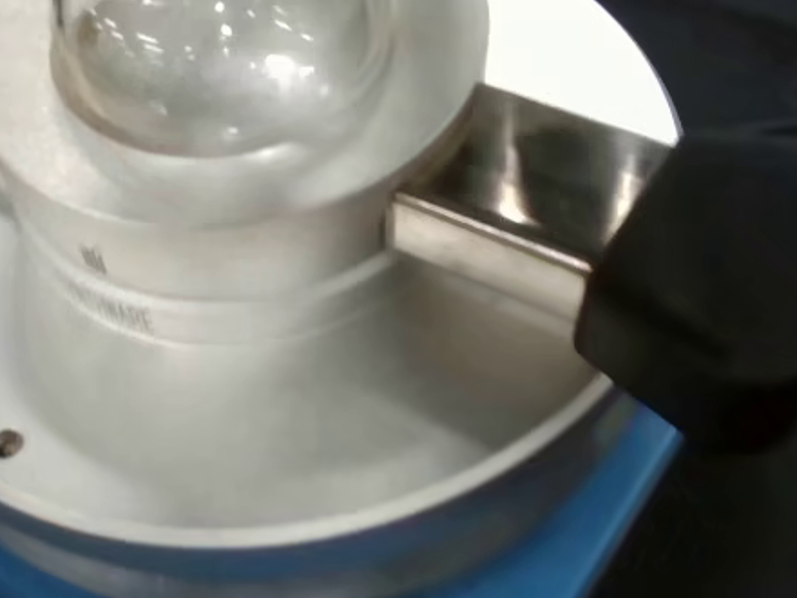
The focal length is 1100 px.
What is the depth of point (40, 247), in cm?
17.2
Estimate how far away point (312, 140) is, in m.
0.151
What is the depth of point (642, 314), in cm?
13.4
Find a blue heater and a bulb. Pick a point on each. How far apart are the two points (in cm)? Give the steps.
Blue heater: at (171, 515), depth ~ 15.5 cm
Bulb: at (191, 73), depth ~ 15.5 cm
Offset in the image plane ~ 6.2 cm
Depth offset = 15.5 - 15.5 = 0.0 cm
Straight-line distance = sqrt(offset in the image plane**2 + depth offset**2) = sqrt(6.2**2 + 0.0**2) = 6.2 cm
